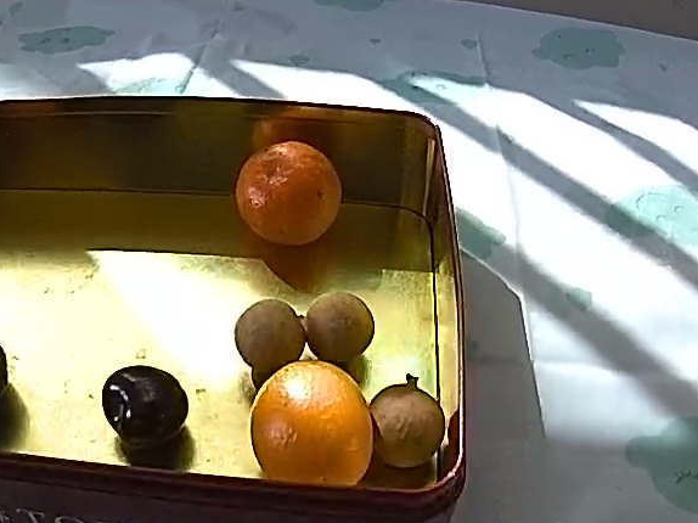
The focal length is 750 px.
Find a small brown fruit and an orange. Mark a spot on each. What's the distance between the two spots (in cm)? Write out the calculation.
Small brown fruit: at (407, 421), depth ~ 21.2 cm
Orange: at (307, 421), depth ~ 20.7 cm
Offset in the image plane ~ 3.0 cm
Depth offset = 21.2 - 20.7 = 0.5 cm
Straight-line distance = sqrt(offset in the image plane**2 + depth offset**2) = sqrt(3.0**2 + 0.5**2) = 3.0 cm
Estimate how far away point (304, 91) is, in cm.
39.8
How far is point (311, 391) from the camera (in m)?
0.210
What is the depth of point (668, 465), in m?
0.222
